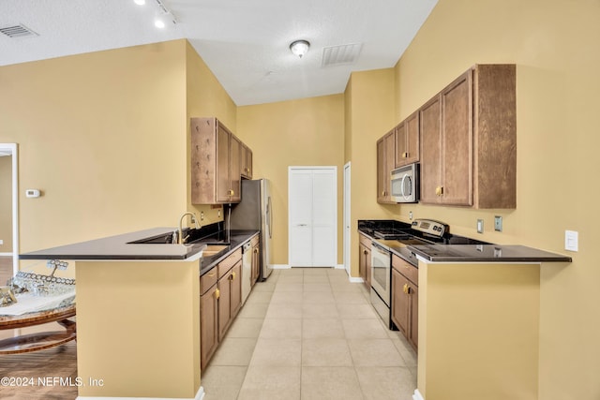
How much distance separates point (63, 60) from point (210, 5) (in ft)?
6.61

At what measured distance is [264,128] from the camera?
516cm

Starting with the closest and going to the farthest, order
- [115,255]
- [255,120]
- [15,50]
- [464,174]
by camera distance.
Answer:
[115,255] → [464,174] → [15,50] → [255,120]

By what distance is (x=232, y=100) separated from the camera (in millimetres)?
4867

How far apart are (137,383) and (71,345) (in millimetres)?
1356

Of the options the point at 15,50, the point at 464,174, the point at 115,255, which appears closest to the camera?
the point at 115,255

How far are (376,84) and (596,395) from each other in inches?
166

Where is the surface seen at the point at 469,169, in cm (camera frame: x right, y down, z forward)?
(121, -22, 186)

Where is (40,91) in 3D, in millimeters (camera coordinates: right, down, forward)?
(-3048, -1279, 3064)

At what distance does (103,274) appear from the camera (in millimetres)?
1687

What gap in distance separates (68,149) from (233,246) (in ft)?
7.47

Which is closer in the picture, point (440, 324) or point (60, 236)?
point (440, 324)

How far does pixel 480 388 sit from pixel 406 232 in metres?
2.22

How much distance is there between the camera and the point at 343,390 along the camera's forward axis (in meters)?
1.92

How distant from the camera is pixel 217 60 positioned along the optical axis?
11.3ft

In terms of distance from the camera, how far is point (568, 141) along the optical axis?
4.88ft

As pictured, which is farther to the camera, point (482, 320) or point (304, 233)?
point (304, 233)

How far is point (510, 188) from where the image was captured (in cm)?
184

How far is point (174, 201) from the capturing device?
2949 millimetres

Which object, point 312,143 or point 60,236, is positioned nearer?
point 60,236

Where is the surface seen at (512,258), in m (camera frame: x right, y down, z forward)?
(1.27, 0.35, 1.56)

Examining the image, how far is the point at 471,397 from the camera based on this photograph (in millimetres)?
1659

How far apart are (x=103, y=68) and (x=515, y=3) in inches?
156
